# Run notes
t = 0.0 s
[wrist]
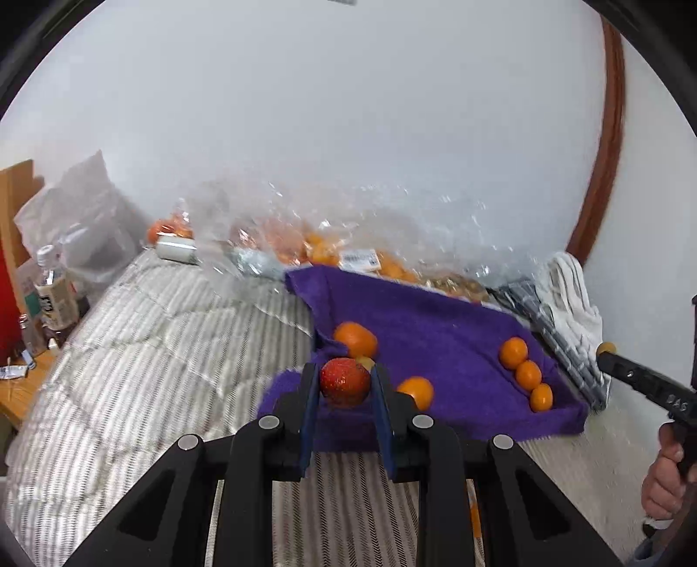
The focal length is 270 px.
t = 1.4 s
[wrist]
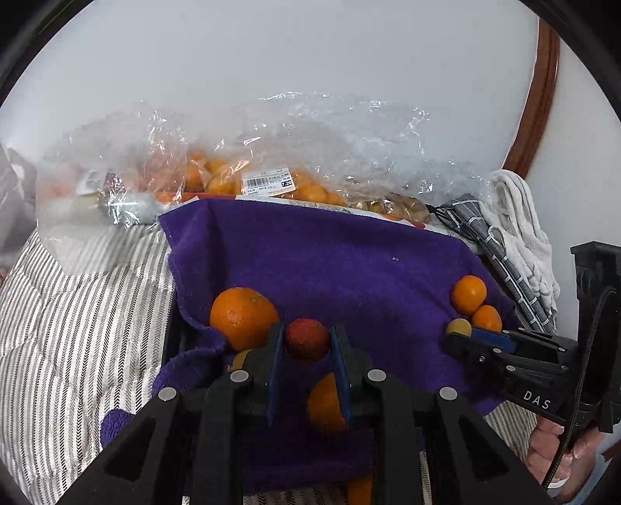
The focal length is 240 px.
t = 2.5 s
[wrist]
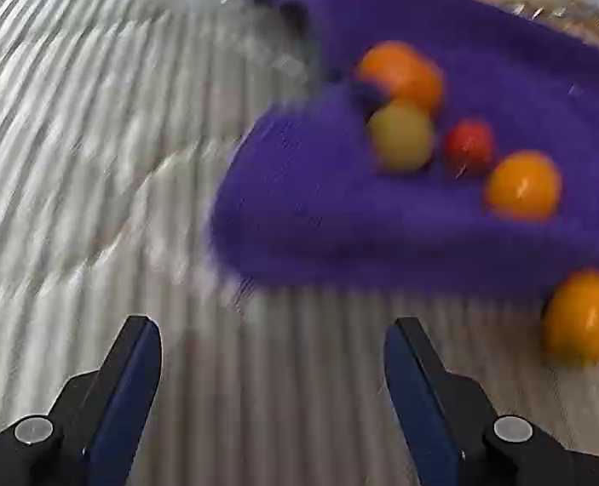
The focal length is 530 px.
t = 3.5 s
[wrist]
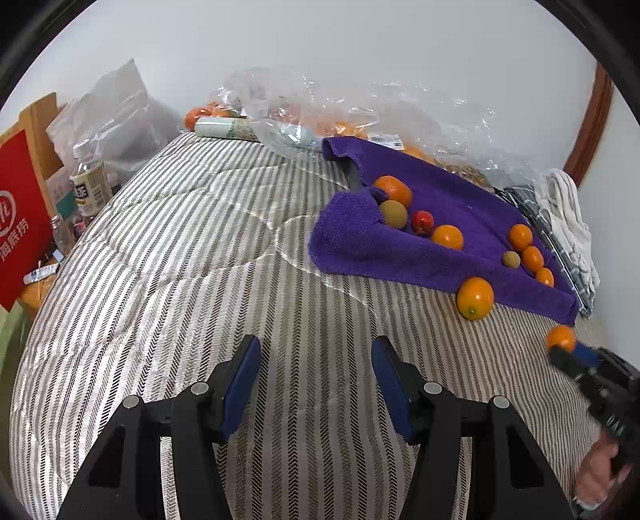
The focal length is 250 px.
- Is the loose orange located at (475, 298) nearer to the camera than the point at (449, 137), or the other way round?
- The loose orange located at (475, 298).
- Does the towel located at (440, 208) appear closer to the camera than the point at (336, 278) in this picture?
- No.
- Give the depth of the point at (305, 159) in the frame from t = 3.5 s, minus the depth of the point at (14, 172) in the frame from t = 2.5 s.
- 4.9 in.
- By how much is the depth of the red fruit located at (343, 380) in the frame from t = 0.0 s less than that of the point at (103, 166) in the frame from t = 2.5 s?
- 2.6 in.
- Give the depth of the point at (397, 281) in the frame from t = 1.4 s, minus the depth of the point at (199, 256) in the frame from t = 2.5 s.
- 2.5 in.
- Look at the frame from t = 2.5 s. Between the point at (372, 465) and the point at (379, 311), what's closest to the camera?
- The point at (372, 465).
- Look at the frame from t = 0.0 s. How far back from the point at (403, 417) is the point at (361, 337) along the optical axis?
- Approximately 5.9 in.
